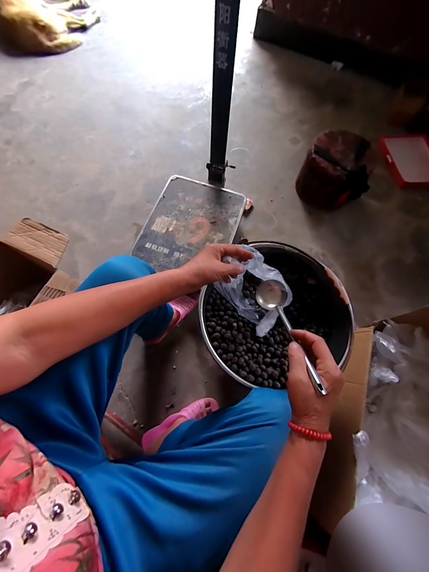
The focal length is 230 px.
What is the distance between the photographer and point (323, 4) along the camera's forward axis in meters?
1.24

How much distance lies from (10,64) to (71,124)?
60.9 centimetres

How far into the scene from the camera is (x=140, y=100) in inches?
47.58

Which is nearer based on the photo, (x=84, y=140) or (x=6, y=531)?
(x=6, y=531)

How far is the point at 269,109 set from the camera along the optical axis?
1226 mm

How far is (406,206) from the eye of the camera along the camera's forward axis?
3.291 feet

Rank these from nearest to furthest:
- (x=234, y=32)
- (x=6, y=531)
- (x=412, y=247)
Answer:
(x=6, y=531), (x=234, y=32), (x=412, y=247)

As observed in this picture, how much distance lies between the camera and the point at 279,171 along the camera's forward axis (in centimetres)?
104.3

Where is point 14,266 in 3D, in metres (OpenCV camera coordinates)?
(-0.504, -0.049, 0.579)

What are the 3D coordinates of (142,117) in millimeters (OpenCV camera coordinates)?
(-364, -851, 1160)

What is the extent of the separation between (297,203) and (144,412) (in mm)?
976

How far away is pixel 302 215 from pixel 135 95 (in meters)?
1.08

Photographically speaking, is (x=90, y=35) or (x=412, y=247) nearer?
(x=412, y=247)

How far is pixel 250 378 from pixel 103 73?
1.66 metres

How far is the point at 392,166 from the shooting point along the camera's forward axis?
3.379 feet

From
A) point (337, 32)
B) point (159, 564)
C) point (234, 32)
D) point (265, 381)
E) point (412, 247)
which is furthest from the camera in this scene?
point (337, 32)

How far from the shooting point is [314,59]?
134.4cm

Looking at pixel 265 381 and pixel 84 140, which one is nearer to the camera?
pixel 265 381

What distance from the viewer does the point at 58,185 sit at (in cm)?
96.4

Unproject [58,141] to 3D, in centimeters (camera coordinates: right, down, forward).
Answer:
(-73.2, -67.8, 107.7)

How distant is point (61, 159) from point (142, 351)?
3.111 ft

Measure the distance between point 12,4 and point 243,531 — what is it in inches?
91.53

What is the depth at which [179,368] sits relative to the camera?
74.0 centimetres
